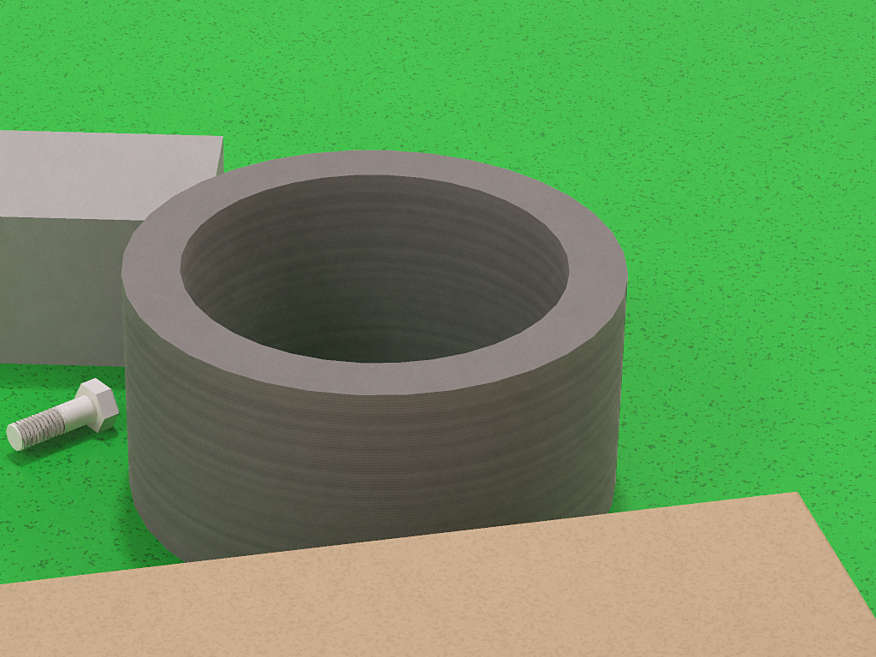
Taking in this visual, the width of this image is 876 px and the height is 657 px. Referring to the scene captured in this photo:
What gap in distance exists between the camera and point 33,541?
57.7 cm

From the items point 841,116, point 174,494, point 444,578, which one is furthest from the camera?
point 841,116

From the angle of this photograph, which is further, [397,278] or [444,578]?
[397,278]

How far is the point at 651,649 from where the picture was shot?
489 millimetres

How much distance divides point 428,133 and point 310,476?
20.6cm

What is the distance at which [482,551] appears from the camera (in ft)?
1.68

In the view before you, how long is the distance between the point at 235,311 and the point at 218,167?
0.04 meters

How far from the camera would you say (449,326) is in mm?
624

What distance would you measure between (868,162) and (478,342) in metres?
0.15

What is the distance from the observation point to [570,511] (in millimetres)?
569

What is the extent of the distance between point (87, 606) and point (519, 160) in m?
0.26

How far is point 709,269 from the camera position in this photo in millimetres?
677

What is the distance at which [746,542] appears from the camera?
51.6cm

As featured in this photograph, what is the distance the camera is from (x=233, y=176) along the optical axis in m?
0.61

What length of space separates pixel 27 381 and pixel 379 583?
15.0 centimetres

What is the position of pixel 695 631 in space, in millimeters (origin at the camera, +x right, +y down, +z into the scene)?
(43, 51, 493)

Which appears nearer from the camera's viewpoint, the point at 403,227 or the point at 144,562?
the point at 144,562

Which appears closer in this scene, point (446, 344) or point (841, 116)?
point (446, 344)

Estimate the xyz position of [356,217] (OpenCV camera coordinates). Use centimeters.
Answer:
(-1.7, -2.3, 61.5)

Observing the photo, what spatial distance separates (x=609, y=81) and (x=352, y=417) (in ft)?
0.81

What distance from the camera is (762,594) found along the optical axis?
50.3cm

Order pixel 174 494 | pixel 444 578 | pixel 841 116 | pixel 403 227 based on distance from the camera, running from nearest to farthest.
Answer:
1. pixel 444 578
2. pixel 174 494
3. pixel 403 227
4. pixel 841 116

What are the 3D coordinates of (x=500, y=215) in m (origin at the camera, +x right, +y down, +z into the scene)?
(0.013, -0.023, 0.604)
